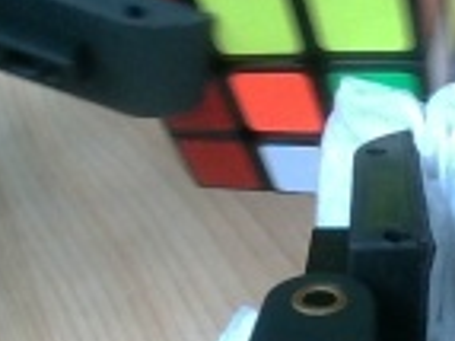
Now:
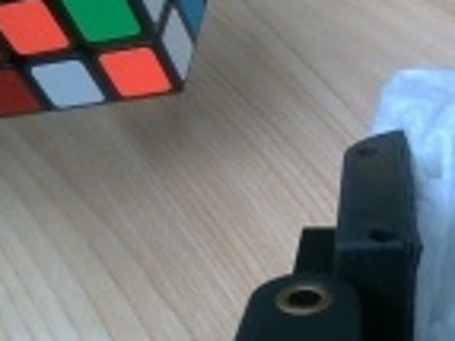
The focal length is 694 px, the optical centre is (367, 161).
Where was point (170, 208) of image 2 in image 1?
hidden
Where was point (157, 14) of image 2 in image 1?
hidden
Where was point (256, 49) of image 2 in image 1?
hidden
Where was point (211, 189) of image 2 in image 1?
hidden
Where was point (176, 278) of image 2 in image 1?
hidden
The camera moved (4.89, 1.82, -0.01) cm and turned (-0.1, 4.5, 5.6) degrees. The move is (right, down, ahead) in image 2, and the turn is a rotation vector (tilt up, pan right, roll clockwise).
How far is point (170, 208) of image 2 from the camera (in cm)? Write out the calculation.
In image 1: hidden, so can't triangulate
Estimated depth: about 22.7 cm
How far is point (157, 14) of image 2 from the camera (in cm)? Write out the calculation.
In image 1: hidden, so can't triangulate
Estimated depth: about 16.6 cm
